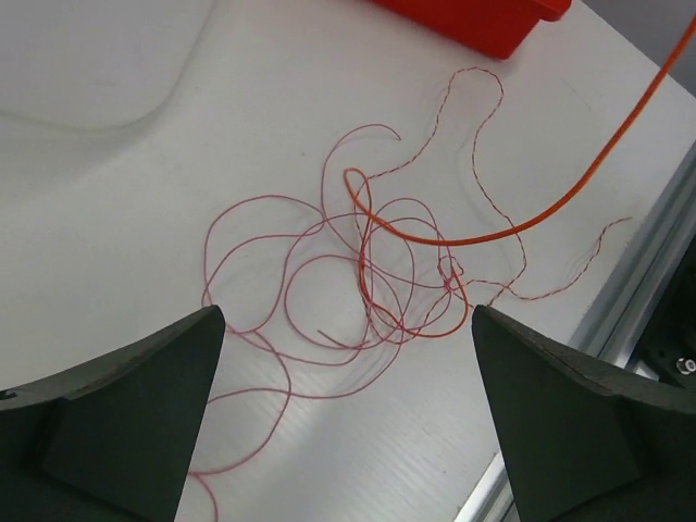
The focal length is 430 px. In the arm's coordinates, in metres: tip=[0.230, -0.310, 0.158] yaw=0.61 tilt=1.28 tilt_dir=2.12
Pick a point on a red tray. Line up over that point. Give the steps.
Red tray: pixel (492, 26)
Going straight down, the gripper lands at: (307, 375)
Offset right in the picture ≈ 0.158 m
Offset up in the picture ≈ 0.319 m
Picture right, in the arm's axes = (cos(yaw), sin(yaw)) = (cos(0.61), sin(0.61)) = (0.820, 0.573)
Picture up, in the arm's axes = (-sin(yaw), cos(yaw)) = (-0.573, 0.820)
Move = offset right * picture right + offset up * picture up = 0.158 * (0.820, 0.573) + 0.319 * (-0.573, 0.820) = (-0.053, 0.352) m
Goal = tip + move = (0.230, -0.310) + (-0.053, 0.352) = (0.177, 0.042) m
Distance to move = sqrt((-0.053)^2 + 0.352^2) = 0.356 m
Lined up already (within 0.02 m)? 0.356 >= 0.02, so no
